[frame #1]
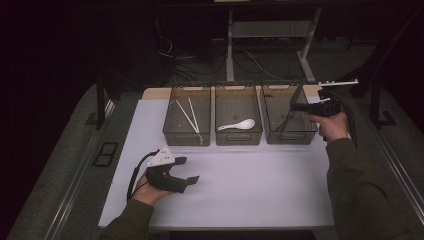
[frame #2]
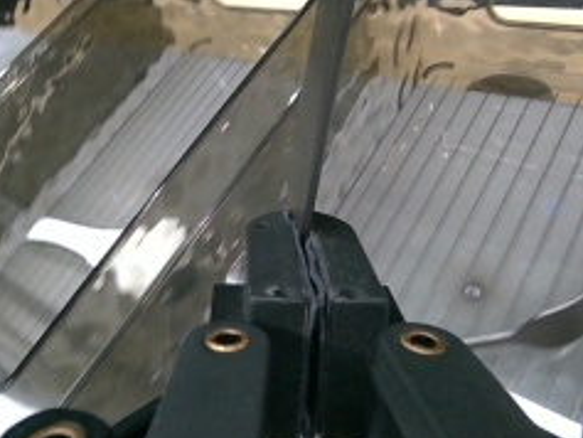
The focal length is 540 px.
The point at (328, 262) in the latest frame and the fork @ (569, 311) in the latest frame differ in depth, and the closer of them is the point at (328, 262) in the latest frame.
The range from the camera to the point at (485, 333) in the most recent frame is 21.4 centimetres.
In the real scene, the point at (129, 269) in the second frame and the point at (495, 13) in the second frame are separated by 21.1 centimetres, point to point.
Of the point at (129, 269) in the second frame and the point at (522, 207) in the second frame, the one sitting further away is the point at (522, 207) in the second frame.
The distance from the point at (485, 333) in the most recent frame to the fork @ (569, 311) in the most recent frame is 3.1 centimetres.
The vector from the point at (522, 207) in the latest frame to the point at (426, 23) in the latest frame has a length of 11.0 centimetres.
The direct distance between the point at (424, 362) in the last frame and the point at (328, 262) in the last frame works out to 2.5 centimetres.
